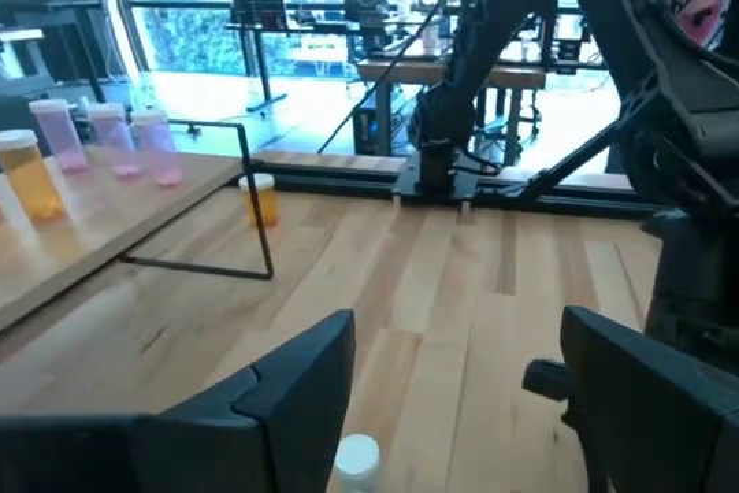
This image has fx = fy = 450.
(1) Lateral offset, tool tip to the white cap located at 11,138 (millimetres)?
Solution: 282mm left
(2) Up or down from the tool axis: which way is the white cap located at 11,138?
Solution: up
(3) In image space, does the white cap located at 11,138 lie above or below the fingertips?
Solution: above
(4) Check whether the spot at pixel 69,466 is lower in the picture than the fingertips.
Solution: yes
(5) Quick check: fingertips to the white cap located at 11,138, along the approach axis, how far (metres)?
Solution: 0.204m
